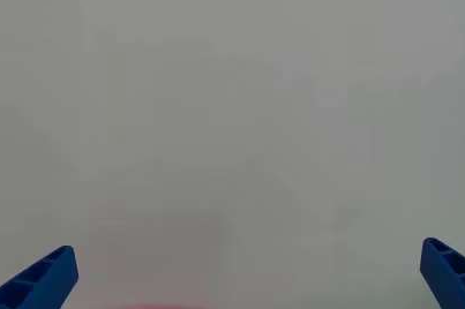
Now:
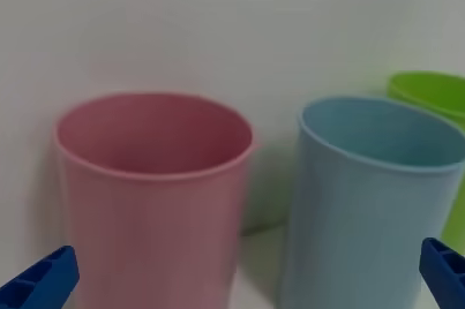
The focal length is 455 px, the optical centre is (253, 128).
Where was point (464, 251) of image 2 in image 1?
out of view
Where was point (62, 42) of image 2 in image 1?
[17, 242]
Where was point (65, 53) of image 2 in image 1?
[20, 258]
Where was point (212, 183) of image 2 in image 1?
out of view
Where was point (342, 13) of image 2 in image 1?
[460, 176]
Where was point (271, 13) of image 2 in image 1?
[354, 183]
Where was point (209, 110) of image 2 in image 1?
out of view
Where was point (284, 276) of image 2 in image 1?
out of view
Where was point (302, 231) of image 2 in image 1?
out of view
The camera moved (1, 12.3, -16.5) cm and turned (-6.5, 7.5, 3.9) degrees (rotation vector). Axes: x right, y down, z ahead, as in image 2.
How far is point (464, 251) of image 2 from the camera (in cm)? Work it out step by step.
In image 1: out of view, so can't triangulate
Depth: about 59.2 cm
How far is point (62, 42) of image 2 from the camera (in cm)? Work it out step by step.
In image 1: (17, 242)
Lens distortion: small
Without the rotation = (17, 242) rotated by (6.5, -7.5, -3.9) degrees = (-50, 214)
Parallax in y = 214 - 42 = 172 px
Pixels from centre = 214 - 128 = 86 px
Depth = (focal length * move down - pixels from centre * move ahead) / parallax = (455 * 12.3 - 86 * (-16.5)) / 172 = (5596.5 - (-1419)) / 172 = 7015.5 / 172 = 40.8 cm
